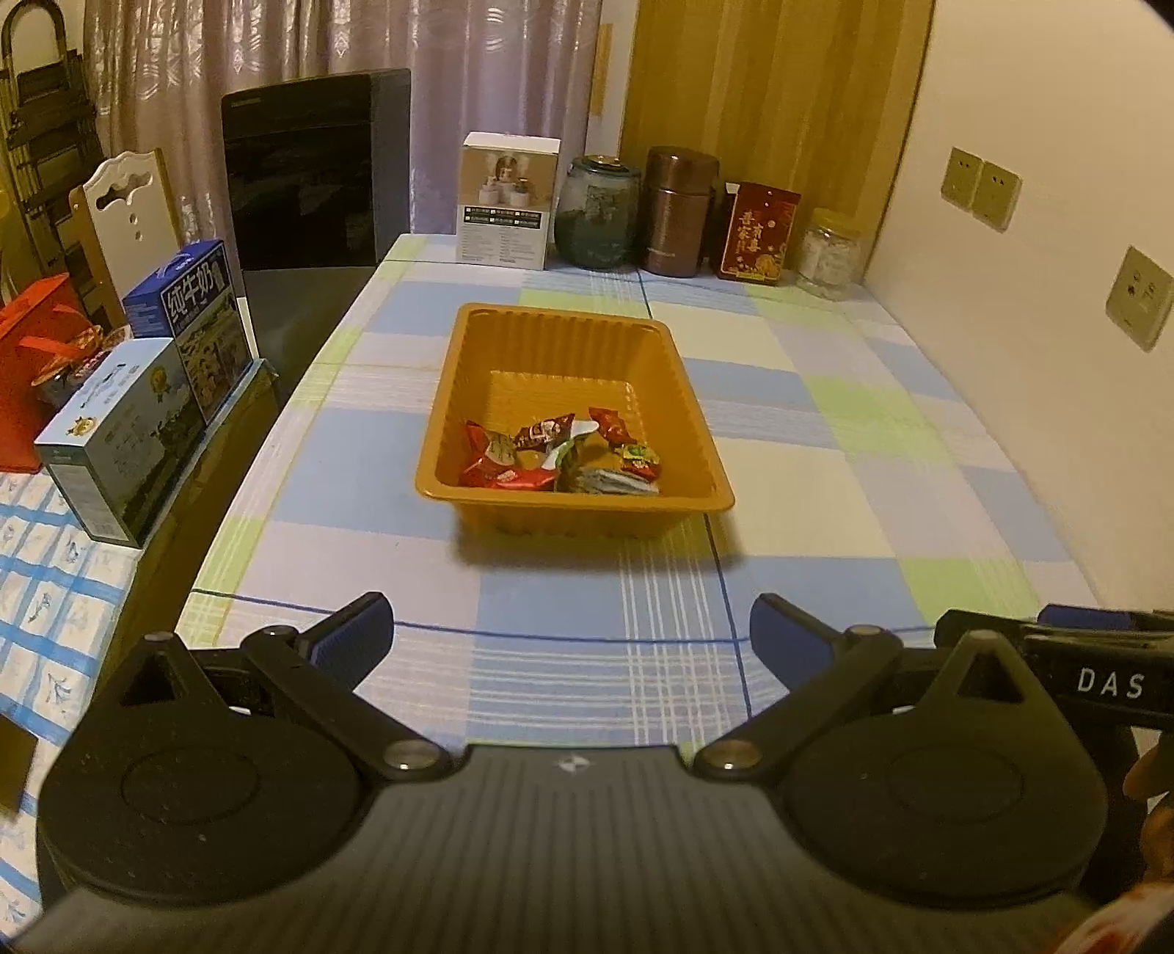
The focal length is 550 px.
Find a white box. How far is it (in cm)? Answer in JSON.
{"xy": [507, 173], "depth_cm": 67.5}
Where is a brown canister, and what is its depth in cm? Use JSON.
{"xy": [679, 177], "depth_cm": 71.8}
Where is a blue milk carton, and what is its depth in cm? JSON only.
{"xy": [185, 303], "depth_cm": 72.5}
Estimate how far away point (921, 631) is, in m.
0.362
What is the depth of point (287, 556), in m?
0.362
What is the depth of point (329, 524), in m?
0.390
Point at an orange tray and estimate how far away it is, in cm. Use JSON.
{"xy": [515, 365], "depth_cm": 56.1}
